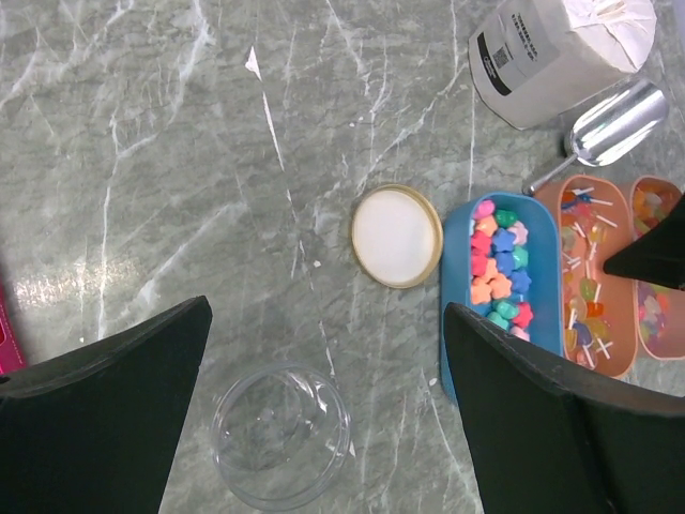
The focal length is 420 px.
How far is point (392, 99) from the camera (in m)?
0.368
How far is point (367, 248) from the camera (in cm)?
34.1
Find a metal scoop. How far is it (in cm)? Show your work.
Location: (622, 120)
Opposite edges: (577, 120), (607, 164)
Size in pixels = √((607 - 577)² + (164 - 120)²) = 53 px
Real size ≈ 5.9 cm
Distance = focal length · real size / size in pixels = 420 · 5.9 / 53 = 46.8 cm
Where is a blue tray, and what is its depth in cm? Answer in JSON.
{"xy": [546, 329], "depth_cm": 36.3}
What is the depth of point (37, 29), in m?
0.268
